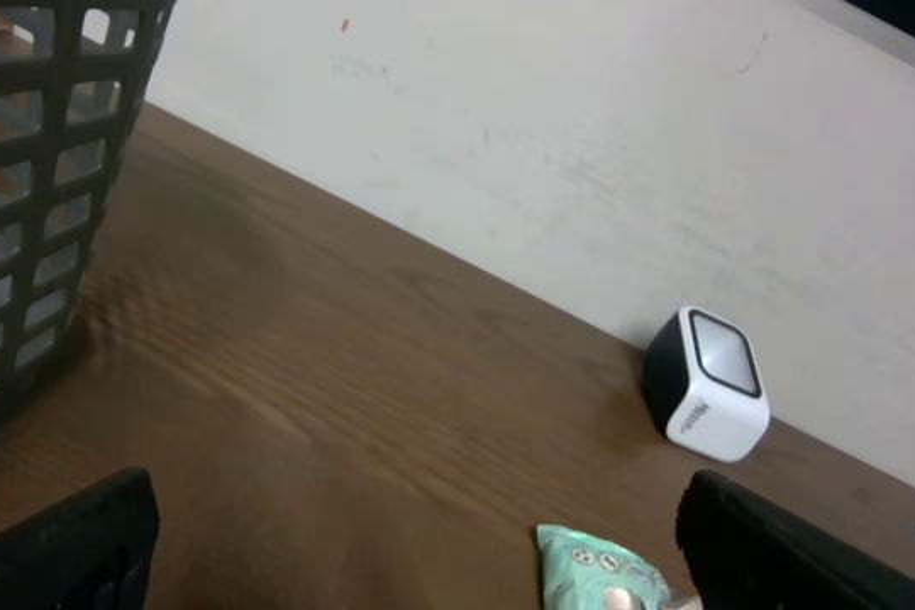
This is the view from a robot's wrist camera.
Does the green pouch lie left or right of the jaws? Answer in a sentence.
To grasp the green pouch, the jaws have to slide right.
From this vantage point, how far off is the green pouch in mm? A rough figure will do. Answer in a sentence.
In camera coordinates, the green pouch has a depth of 291 millimeters.
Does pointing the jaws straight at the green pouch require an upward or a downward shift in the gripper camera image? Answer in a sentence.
For the jaws to point directly at the green pouch, the camera frame direction is down.
